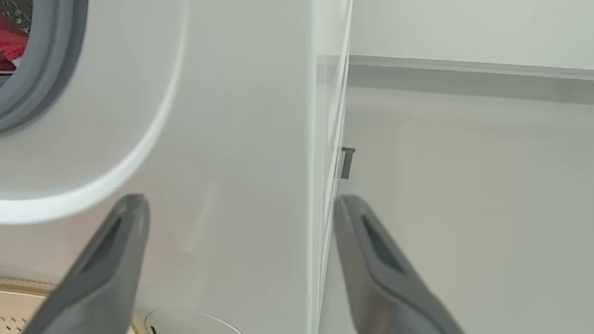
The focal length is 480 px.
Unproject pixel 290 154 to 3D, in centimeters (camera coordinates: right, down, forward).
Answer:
(-0.4, -0.7, 27.8)

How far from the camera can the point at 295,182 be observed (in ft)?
0.96

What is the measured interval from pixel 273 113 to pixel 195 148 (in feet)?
0.18

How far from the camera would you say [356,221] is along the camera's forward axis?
97 millimetres

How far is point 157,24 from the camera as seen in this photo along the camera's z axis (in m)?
0.25

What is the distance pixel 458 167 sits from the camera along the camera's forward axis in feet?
2.54

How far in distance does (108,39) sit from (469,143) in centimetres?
67.8

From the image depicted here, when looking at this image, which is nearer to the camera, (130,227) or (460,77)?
(130,227)

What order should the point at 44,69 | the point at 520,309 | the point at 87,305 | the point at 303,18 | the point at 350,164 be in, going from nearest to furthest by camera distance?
the point at 87,305 < the point at 303,18 < the point at 44,69 < the point at 520,309 < the point at 350,164

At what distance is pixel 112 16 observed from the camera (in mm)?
253

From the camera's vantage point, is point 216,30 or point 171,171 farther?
point 171,171

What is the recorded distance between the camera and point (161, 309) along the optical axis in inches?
16.10

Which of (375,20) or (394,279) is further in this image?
(375,20)

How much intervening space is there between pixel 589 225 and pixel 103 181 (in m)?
0.64

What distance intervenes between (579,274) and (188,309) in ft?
1.58

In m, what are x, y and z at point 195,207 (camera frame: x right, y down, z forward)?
(-0.069, 0.027, 0.318)

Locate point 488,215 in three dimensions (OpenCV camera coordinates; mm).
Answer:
(258, 66, 696)

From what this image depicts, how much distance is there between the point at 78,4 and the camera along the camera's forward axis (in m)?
0.25

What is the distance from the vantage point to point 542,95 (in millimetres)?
924

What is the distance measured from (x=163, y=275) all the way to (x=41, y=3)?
0.734 ft

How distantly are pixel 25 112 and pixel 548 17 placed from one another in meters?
0.79

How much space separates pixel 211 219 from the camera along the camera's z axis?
0.32m

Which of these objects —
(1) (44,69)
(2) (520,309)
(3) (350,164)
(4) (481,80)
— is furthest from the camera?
(4) (481,80)
